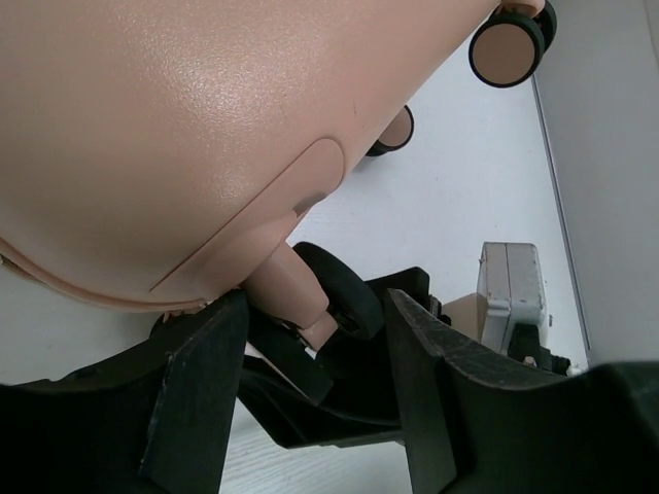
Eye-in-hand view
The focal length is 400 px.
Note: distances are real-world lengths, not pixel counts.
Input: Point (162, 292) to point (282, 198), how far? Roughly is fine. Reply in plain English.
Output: As the crow flies, point (162, 292) to point (282, 198) is 5 centimeters.
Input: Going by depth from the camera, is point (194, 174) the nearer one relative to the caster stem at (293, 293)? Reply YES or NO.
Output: YES.
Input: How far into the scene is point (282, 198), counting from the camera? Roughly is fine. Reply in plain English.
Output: In camera coordinates, point (282, 198) has a depth of 13 centimeters.
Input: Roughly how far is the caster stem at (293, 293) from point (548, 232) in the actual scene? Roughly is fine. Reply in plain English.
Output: Going straight from the caster stem at (293, 293) to point (548, 232) covers 61 centimeters.
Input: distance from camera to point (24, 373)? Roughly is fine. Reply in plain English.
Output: The distance between the lens and point (24, 373) is 26 centimeters.
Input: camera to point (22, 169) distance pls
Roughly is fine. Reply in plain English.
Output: The scene depth at point (22, 169) is 11 centimeters.
